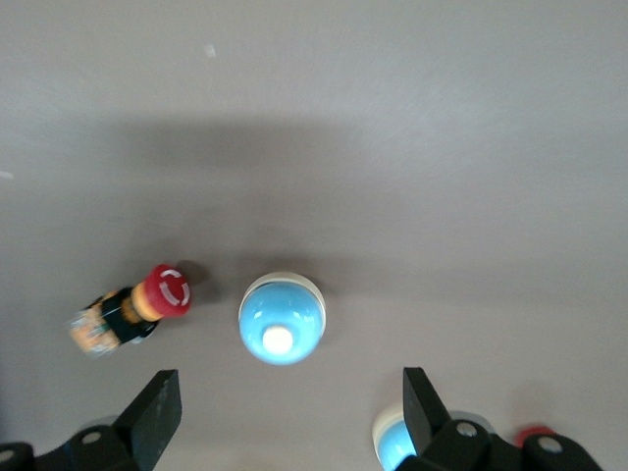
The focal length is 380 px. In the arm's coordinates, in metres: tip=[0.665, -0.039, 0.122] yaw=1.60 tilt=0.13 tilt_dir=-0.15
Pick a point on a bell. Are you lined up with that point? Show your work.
Bell: pixel (280, 319)
Where the gripper would land: (303, 281)
Offset right in the image ≈ -0.014 m
Offset up in the image ≈ -0.017 m
Image right, in the arm's axes = (cos(yaw), sin(yaw)) = (cos(1.60), sin(1.60)) = (-0.029, 1.000)
Image up, in the arm's axes = (-sin(yaw), cos(yaw)) = (-1.000, -0.029)
Move = offset right × image right + offset up × image up = -0.014 × (-0.029, 1.000) + (-0.017) × (-1.000, -0.029) = (0.017, -0.014) m
Goal = tip + move = (0.665, -0.039) + (0.017, -0.014) = (0.682, -0.053) m
Distance to move = √(0.017² + (-0.014)²) = 0.022 m
Lined up (within 0.02 m)? 0.022 ≥ 0.02, so no
